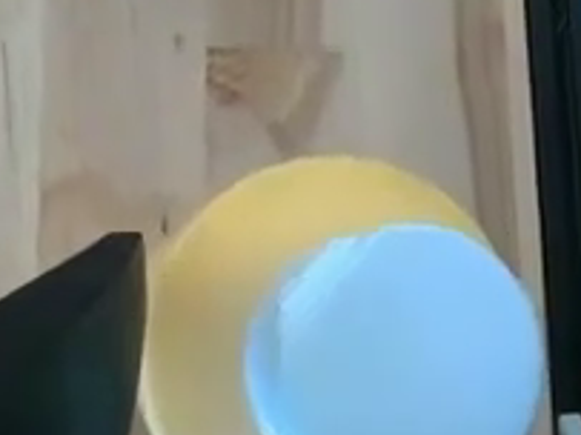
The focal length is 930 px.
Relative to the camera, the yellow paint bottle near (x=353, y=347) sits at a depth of 86 millimetres.
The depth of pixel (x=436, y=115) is 269 millimetres.
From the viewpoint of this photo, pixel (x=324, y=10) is 264 millimetres away.
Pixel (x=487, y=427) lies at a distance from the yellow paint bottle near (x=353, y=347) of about 15 millimetres.
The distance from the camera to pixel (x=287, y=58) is 260 millimetres.
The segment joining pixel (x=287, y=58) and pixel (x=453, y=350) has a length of 183 millimetres.
